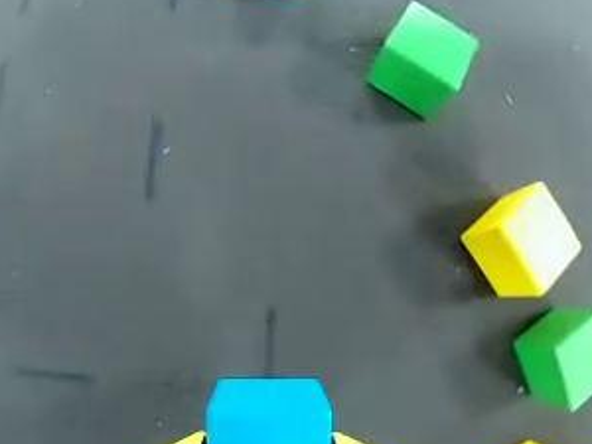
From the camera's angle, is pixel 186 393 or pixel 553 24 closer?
pixel 186 393

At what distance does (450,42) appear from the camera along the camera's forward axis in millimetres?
141

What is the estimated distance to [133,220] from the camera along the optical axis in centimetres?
15.0

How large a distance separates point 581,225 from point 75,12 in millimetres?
261

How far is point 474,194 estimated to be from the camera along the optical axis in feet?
0.533

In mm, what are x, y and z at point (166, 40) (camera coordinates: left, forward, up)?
(54, 164, 81)

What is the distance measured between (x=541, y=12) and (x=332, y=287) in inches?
7.80

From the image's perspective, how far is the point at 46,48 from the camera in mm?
160

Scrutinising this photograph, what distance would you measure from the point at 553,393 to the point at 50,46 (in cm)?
26.7

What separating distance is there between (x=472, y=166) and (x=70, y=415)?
19.5cm

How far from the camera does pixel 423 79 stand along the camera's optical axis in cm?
14.3

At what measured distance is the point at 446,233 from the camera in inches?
6.25

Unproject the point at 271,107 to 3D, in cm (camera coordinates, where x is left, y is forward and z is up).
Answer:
(0.9, 16.1, 4.6)

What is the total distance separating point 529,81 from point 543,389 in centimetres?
14.3

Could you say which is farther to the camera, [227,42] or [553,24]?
[553,24]

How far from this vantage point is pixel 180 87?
16.0cm

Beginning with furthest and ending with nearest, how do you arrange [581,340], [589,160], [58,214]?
1. [589,160]
2. [58,214]
3. [581,340]

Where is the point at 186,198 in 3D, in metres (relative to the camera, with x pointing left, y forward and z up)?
(0.041, 0.153, 0.009)

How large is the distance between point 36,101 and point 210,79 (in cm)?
8.0

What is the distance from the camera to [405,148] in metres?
0.163

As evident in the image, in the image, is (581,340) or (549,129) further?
(549,129)

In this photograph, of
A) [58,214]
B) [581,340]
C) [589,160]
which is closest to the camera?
[581,340]

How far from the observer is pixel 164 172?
15.4 centimetres
